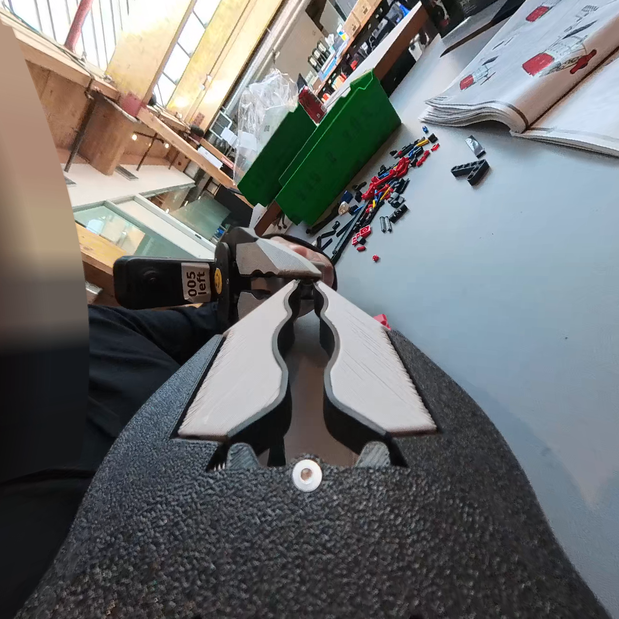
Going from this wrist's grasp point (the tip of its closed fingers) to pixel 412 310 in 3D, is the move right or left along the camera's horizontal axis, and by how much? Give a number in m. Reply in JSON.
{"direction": "right", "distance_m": 0.091}

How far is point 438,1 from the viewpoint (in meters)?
0.521

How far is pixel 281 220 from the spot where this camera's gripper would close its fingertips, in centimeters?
72.6

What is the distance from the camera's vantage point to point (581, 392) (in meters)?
0.120

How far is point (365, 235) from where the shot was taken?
364mm

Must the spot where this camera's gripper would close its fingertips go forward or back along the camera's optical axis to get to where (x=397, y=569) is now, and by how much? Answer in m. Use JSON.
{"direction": "back", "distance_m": 0.112}

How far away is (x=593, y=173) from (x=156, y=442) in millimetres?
271

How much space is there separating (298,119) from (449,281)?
69.6cm

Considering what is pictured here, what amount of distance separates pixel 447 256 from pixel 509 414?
13.8 centimetres

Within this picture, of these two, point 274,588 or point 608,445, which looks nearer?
point 274,588

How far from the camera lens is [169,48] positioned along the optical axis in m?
3.990

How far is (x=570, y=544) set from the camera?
0.101m

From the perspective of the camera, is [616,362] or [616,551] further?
[616,362]

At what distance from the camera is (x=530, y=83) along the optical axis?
21.8cm

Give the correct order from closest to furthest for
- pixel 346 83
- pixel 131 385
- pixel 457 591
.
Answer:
1. pixel 457 591
2. pixel 131 385
3. pixel 346 83

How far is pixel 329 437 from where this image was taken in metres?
0.224

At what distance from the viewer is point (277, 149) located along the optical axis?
2.367ft

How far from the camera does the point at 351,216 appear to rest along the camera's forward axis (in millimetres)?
447

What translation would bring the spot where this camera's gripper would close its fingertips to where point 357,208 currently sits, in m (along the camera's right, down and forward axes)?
(0.081, -0.155, 0.281)

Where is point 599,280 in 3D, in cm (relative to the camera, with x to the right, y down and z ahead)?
(15.2, -1.5, 13.6)

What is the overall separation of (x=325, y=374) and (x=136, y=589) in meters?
0.055

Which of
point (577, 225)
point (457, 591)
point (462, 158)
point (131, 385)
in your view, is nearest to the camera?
point (457, 591)

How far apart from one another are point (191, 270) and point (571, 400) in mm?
280

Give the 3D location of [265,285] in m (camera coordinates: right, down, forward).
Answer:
(-0.041, -0.022, 0.241)

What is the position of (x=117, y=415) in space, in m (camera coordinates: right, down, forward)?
(-0.209, 0.115, 0.282)

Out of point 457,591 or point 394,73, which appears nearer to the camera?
point 457,591
